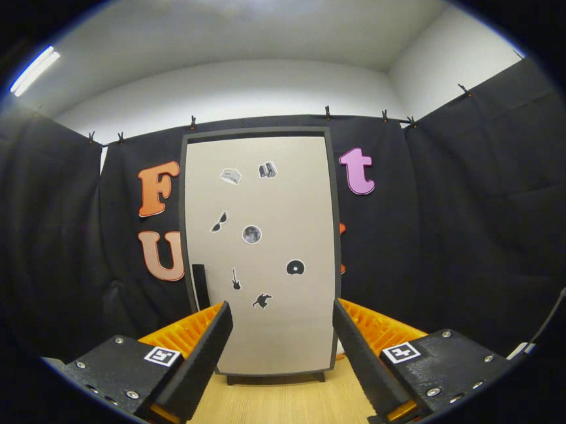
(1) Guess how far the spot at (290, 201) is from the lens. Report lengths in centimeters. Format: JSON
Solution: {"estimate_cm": 50.6}
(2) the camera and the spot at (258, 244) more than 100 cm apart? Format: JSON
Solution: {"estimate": false}
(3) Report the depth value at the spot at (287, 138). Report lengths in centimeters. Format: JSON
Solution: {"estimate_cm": 51.5}
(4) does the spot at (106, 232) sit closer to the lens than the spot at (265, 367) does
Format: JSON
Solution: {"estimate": false}
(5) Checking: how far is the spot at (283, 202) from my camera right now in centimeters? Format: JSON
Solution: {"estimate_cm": 50.6}
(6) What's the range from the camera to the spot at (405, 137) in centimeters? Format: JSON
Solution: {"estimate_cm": 118.1}
